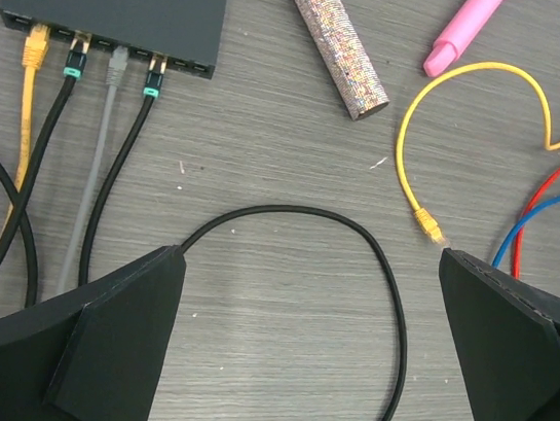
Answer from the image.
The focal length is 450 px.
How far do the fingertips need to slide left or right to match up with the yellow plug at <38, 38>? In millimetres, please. left by 207
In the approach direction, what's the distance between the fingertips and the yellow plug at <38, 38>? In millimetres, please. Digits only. 225
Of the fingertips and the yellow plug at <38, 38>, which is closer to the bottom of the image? the fingertips
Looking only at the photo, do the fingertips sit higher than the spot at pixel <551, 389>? yes
